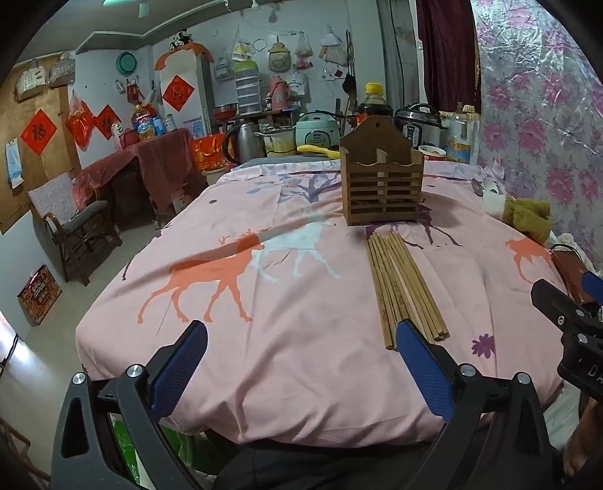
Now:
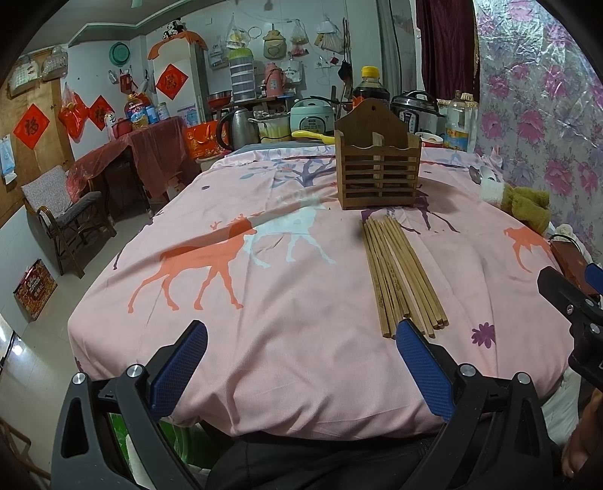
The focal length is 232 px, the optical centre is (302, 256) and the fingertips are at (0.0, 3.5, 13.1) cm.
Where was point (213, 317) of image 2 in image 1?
[222, 329]
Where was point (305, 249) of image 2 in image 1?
[311, 264]
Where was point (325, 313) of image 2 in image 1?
[331, 326]
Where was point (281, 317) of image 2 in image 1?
[289, 330]
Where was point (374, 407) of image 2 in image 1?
[377, 415]
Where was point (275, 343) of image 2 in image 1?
[283, 354]
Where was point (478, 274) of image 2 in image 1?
[479, 286]
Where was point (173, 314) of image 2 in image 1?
[182, 325]
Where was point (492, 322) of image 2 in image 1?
[491, 333]
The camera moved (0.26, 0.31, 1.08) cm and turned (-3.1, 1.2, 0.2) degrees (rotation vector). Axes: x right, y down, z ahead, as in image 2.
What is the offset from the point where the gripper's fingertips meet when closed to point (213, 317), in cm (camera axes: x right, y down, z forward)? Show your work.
Match in image 1: (222, 329)
Lens distortion: small
Without the rotation = (222, 329) rotated by (3.1, -1.2, -0.2) degrees = (218, 316)
Disparity in x = 218 - 213 = 5 px, too small to triangulate
Depth ≈ 23.9 cm
Right of the camera ≈ -10.0 cm
Down from the camera ≈ 6.8 cm
From the fingertips = (right, down, depth) - fingertips = (-10.0, 6.8, 23.9) - (0.0, 3.5, 13.1) = (-10.0, 3.3, 10.8) cm
Between the fingers? no
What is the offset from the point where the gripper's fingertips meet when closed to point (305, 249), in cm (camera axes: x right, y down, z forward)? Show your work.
Match in image 1: (311, 264)
Lens distortion: small
Without the rotation = (311, 264) rotated by (3.1, -1.2, -0.2) degrees = (306, 251)
Disparity in y = 251 - 249 = 2 px, too small to triangulate
Depth ≈ 32.4 cm
Right of the camera = (x - centre x) · depth / focal length = (305 - 302) · 32.4 / 232 = 0.4 cm
Down from the camera = (y - centre y) · depth / focal length = (249 - 256) · 32.4 / 232 = -1.0 cm
From the fingertips = (right, down, depth) - fingertips = (0.4, -1.0, 32.4) - (0.0, 3.5, 13.1) = (0.4, -4.5, 19.3) cm
Between the fingers? no
